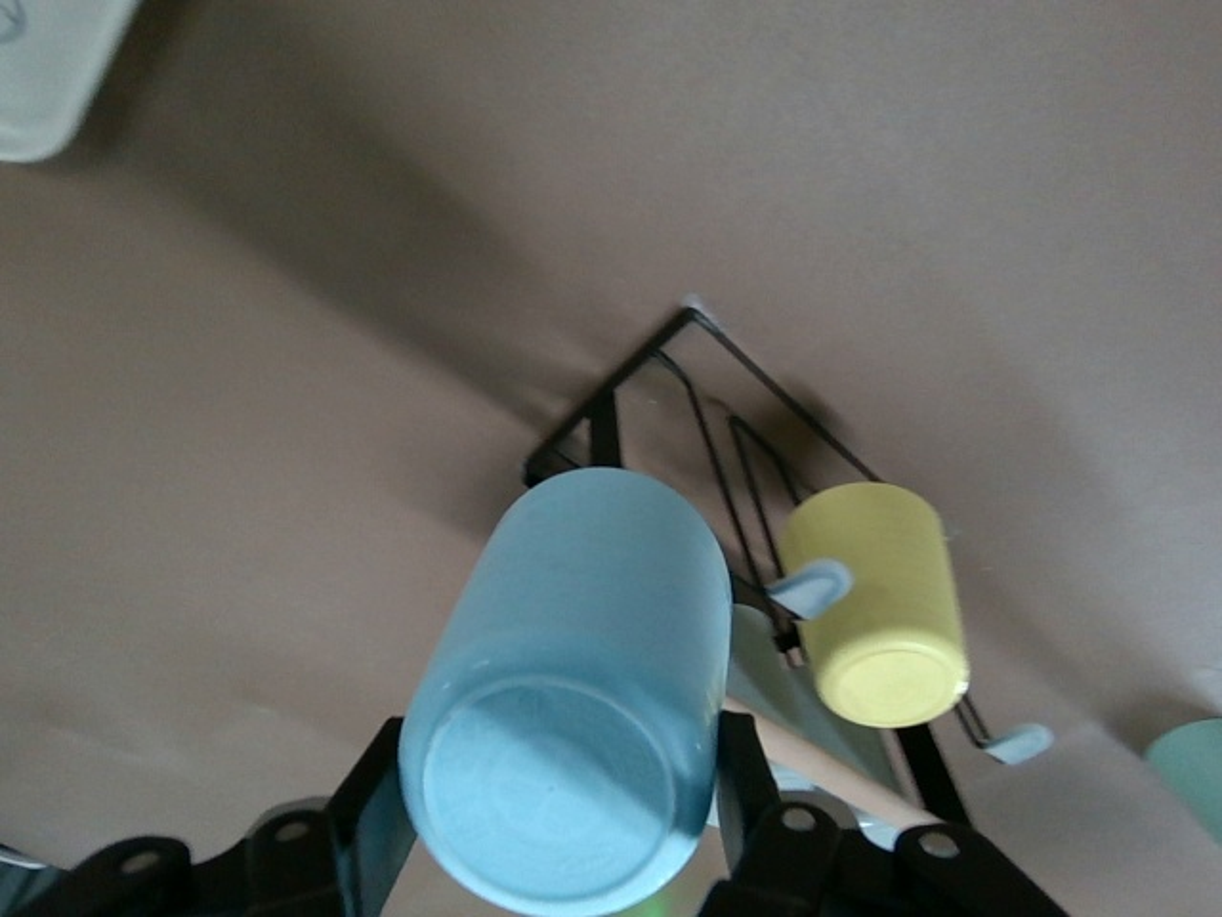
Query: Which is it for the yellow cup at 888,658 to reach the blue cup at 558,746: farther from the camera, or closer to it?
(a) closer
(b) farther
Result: (a) closer
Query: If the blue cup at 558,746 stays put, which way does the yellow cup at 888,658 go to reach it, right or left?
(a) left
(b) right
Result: (a) left
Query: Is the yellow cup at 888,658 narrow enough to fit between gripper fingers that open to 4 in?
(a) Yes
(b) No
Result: (a) Yes
